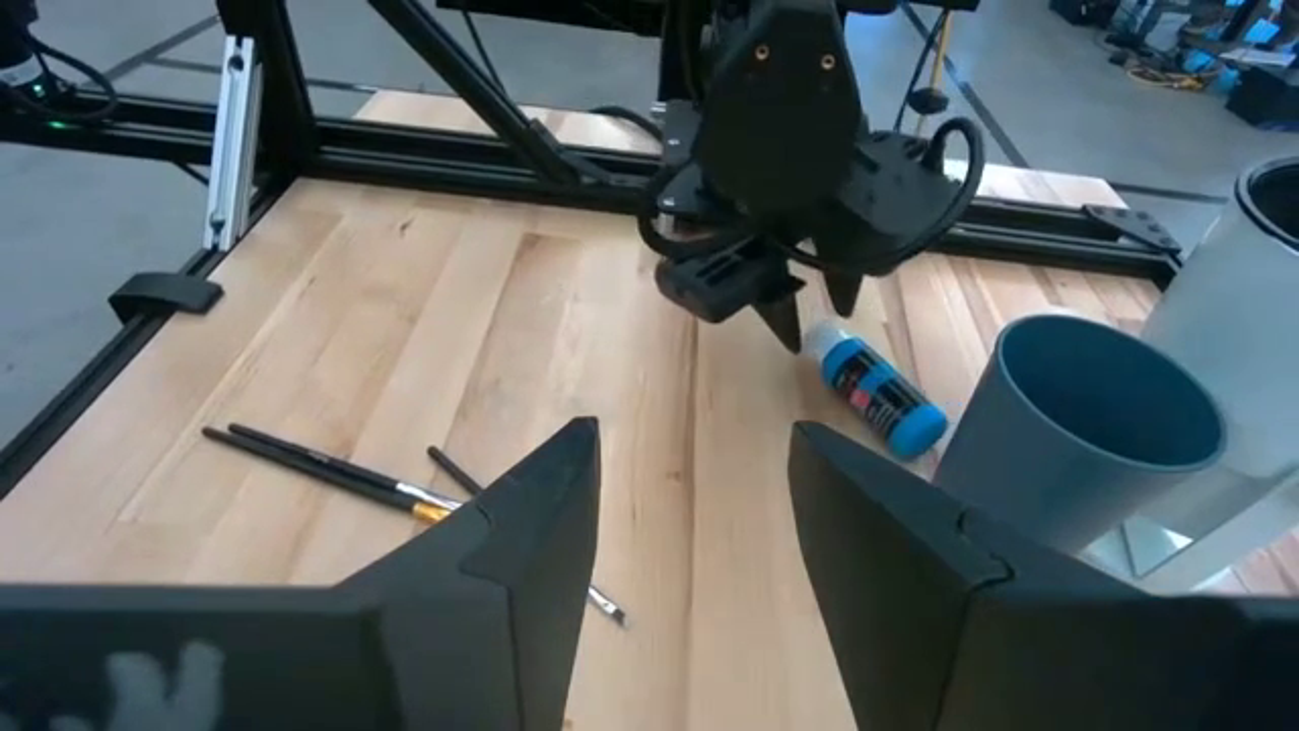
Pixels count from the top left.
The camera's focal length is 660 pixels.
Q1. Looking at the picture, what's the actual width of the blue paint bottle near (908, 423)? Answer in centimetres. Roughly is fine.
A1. Probably around 3 cm.

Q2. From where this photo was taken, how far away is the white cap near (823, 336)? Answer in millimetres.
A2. Roughly 434 mm from the viewpoint.

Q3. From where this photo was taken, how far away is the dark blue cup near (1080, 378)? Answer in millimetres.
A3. 284 mm or so.

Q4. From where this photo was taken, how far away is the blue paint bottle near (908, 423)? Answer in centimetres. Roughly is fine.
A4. It's 36 cm away.

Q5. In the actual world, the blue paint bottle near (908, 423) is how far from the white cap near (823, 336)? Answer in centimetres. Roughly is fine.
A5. About 10 cm apart.

